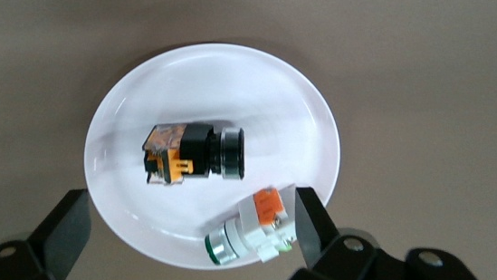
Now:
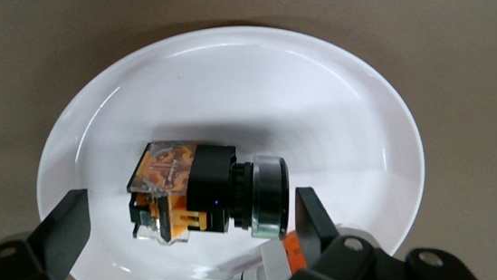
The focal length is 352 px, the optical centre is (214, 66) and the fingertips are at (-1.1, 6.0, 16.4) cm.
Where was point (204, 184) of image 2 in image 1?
[190, 143]
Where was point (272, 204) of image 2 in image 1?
[233, 155]
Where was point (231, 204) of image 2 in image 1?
[207, 155]
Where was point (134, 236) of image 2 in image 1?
[147, 182]
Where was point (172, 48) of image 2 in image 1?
[168, 59]
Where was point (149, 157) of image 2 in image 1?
[156, 132]
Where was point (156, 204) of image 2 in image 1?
[160, 158]
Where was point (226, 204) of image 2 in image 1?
[204, 155]
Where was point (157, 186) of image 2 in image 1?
[161, 146]
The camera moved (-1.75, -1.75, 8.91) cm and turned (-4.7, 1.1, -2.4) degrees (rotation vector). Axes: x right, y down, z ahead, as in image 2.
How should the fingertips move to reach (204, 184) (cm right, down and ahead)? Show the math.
Same point in image 1: (190, 143)
Lens distortion: small
With the camera's turn undone = (190, 143) rotated by (4.7, -1.1, 2.4) degrees = (181, 112)
Shift in y = 112 − 184 = -72 px
Pixels from centre = 112 − 66 = 46 px
Depth = (focal length × move down − pixels from centre × move ahead) ÷ shift = (352 × (-1.75) − 46 × 8.91) ÷ (-72) = (-616 − 409.86) ÷ (-72) = -1025.86 ÷ (-72) = 14.2 cm
Right of the camera = (x − centre x) × depth ÷ focal length = (204 − 214) × 14.2 ÷ 352 = -0.4 cm
Down from the camera = (y − centre y) × depth ÷ focal length = (184 − 66) × 14.2 ÷ 352 = 4.8 cm
From the fingertips = (right, down, depth) − fingertips = (-0.4, 4.8, 14.2) − (-1.1, 6.0, 16.4) = (0.7, -1.2, -2.2) cm
Is that point where the fingertips would close? maybe
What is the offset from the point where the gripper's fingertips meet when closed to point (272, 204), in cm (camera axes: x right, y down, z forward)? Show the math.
Same point in image 1: (233, 155)
Lens distortion: small
With the camera's turn undone = (233, 155) rotated by (4.7, -1.1, 2.4) degrees = (223, 125)
Shift in y = 125 − 204 = -79 px
Pixels from centre = 125 − 66 = 59 px
Depth = (focal length × move down − pixels from centre × move ahead) ÷ shift = (352 × (-1.75) − 59 × 8.91) ÷ (-79) = (-616 − 525.69) ÷ (-79) = -1141.69 ÷ (-79) = 14.5 cm
Right of the camera = (x − centre x) × depth ÷ focal length = (272 − 214) × 14.5 ÷ 352 = 2.4 cm
Down from the camera = (y − centre y) × depth ÷ focal length = (204 − 66) × 14.5 ÷ 352 = 5.7 cm
From the fingertips = (right, down, depth) − fingertips = (2.4, 5.7, 14.5) − (-1.1, 6.0, 16.4) = (3.5, -0.3, -1.9) cm
Is that point where the fingertips would close? maybe
